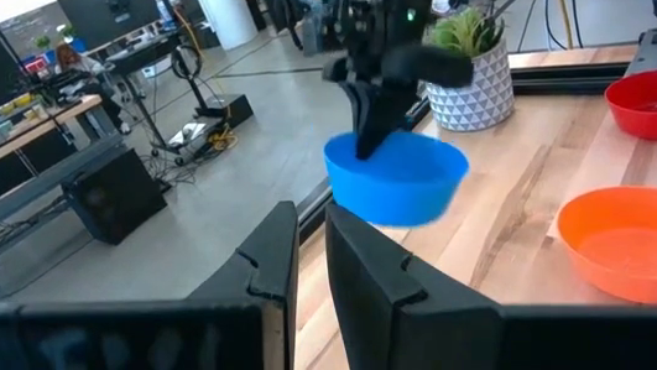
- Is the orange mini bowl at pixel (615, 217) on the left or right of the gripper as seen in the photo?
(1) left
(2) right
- (2)
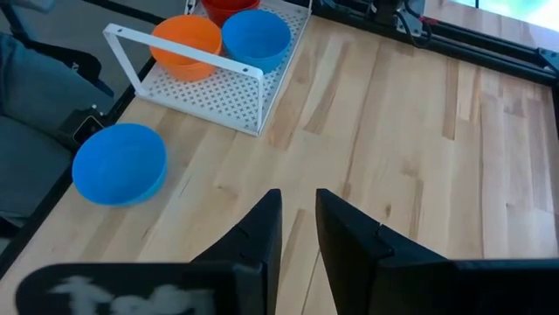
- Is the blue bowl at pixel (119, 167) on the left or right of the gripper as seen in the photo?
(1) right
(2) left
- (2)
